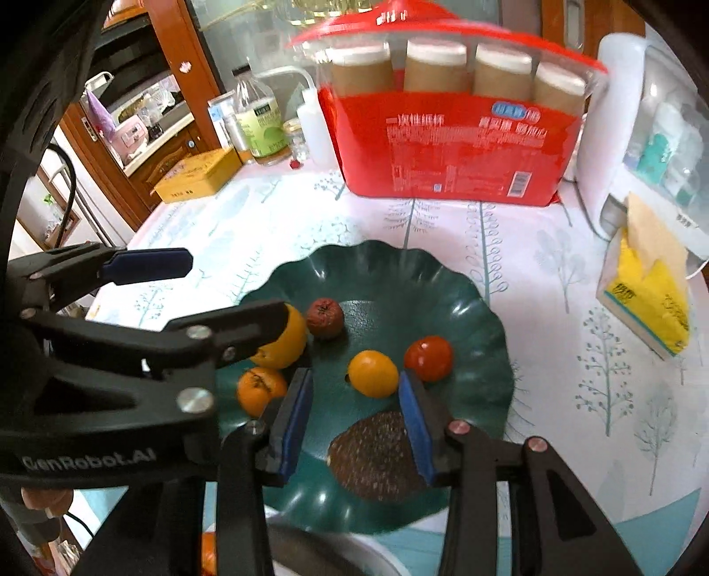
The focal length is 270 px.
* **the surface at x=488, y=304 depth (from camera):** 226 millimetres
* **lens-to-surface at x=423, y=418 distance:** 85 millimetres
* **the surface at x=488, y=304 ↔ the surface at x=465, y=94 distance:** 195 millimetres
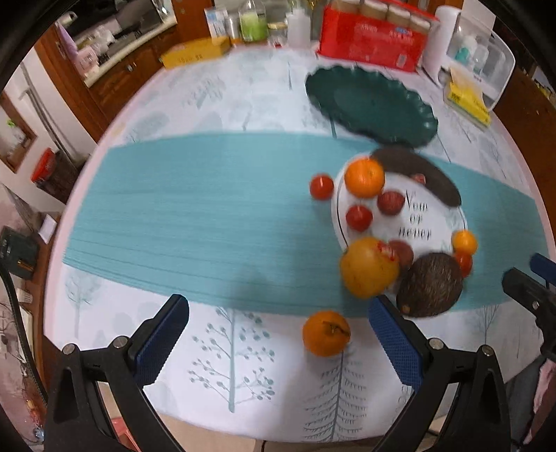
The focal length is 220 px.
* **the surface at x=217, y=203 depth (from camera):** 235 millimetres
* **lens-to-surface at x=365, y=295 distance:** 158 millimetres
* **the surface at x=221, y=396 ↔ the surface at x=365, y=295 distance:** 162 millimetres
